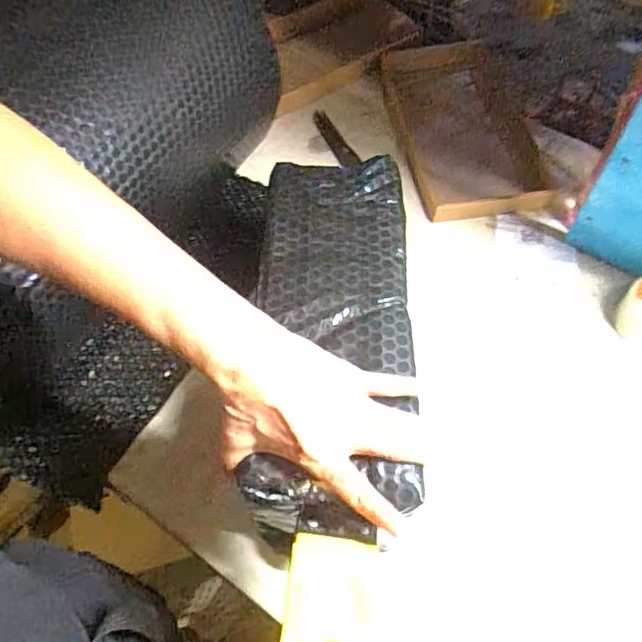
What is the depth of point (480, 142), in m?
0.785
